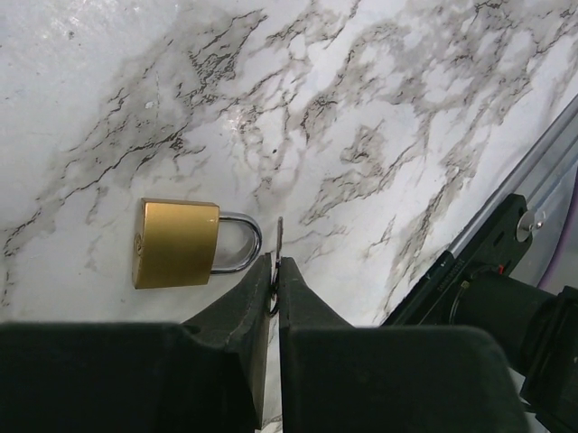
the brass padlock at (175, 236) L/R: Left.
